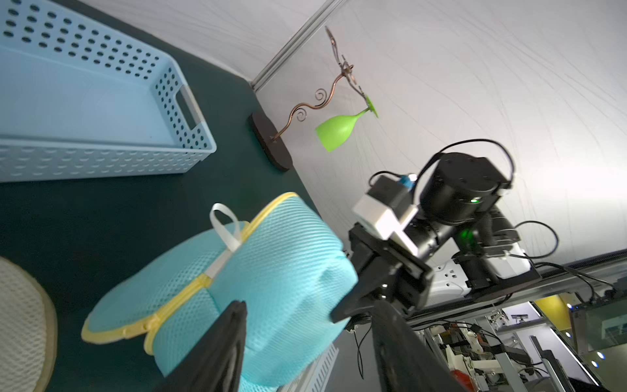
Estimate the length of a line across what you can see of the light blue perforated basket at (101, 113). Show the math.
Actual size ≈ 21.7 cm
Edge pixels: (107, 27), (107, 176)
Size in pixels = 176 − 27 = 149 px
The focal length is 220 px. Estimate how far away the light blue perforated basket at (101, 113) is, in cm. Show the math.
Distance from the camera = focal length × actual size ÷ size in pixels = 220 × 21.7 ÷ 149 = 32.0 cm
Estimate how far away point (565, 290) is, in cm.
56.8
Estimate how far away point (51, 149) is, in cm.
22.2
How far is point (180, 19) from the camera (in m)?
0.56
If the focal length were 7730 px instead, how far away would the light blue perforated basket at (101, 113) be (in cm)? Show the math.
Distance from the camera = focal length × actual size ÷ size in pixels = 7730 × 21.7 ÷ 149 = 1125.8 cm
